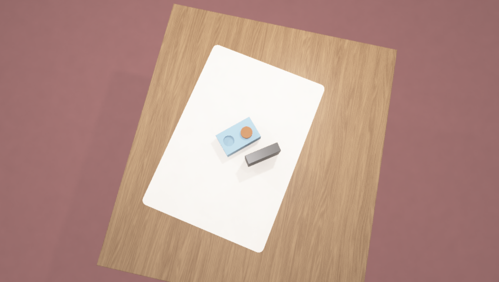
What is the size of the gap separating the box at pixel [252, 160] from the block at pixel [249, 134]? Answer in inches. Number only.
1.2

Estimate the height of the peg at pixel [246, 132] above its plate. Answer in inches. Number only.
0.4

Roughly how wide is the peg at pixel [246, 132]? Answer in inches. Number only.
1.4

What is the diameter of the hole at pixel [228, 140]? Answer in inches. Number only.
1.3

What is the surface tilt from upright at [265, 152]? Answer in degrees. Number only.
89

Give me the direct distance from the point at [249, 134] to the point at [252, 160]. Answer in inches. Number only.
3.4

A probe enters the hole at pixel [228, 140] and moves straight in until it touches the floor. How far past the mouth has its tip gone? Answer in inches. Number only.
0.3

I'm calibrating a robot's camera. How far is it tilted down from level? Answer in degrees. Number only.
79

